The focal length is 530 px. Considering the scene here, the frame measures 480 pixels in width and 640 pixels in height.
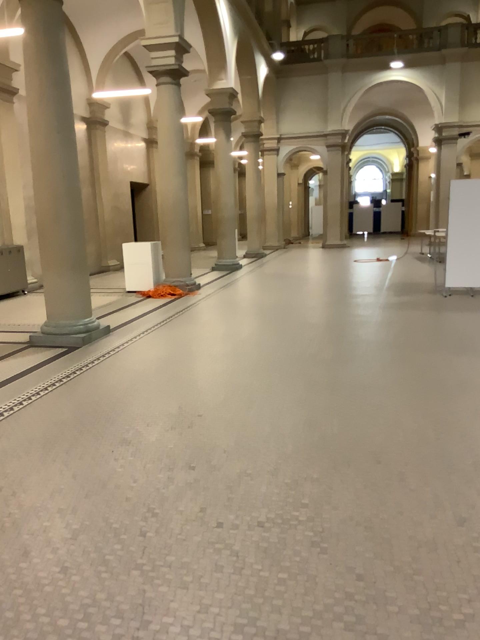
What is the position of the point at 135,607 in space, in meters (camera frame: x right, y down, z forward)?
(-0.41, 1.15, 2.07)

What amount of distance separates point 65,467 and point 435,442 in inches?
91.9

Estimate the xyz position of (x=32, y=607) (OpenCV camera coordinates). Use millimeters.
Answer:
(-816, 1164, 2088)

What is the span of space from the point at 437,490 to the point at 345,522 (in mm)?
616

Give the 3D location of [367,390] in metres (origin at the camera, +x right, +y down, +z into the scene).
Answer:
(1.07, 0.64, 4.41)

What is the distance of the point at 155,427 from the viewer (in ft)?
12.6

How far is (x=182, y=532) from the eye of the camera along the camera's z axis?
2.54 metres

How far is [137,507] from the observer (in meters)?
2.77

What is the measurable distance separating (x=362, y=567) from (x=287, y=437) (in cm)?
136

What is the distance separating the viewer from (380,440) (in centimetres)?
346

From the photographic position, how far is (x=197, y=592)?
214 cm

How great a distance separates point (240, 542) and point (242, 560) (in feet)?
0.40

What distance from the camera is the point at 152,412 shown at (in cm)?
412

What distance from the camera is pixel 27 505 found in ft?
9.27

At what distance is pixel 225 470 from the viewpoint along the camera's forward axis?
3150 mm

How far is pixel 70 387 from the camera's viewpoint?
4754mm
